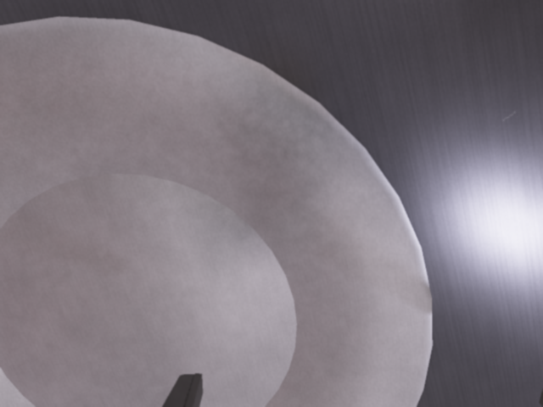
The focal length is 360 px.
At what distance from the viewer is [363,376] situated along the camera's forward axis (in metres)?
0.148

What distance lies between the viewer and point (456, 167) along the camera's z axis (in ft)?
0.449

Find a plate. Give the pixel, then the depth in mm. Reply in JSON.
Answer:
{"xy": [193, 231], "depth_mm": 141}

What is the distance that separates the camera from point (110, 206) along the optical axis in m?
0.139

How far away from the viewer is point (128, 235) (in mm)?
142

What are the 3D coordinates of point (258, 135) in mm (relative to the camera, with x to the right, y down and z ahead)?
(-4, -23, 120)

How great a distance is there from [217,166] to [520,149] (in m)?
0.113

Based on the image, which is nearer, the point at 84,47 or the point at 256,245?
the point at 84,47

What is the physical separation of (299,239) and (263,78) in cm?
6.0

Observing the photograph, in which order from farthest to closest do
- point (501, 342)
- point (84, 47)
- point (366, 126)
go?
point (501, 342), point (366, 126), point (84, 47)

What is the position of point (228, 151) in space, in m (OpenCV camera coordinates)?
(-0.015, -0.018, 0.125)

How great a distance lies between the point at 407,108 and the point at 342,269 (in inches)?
2.53

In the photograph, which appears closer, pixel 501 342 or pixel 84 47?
pixel 84 47

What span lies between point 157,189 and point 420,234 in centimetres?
10.5

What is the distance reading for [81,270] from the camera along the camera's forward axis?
147mm

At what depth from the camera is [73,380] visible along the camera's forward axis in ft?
0.533

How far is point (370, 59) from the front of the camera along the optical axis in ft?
0.415

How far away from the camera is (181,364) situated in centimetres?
15.9
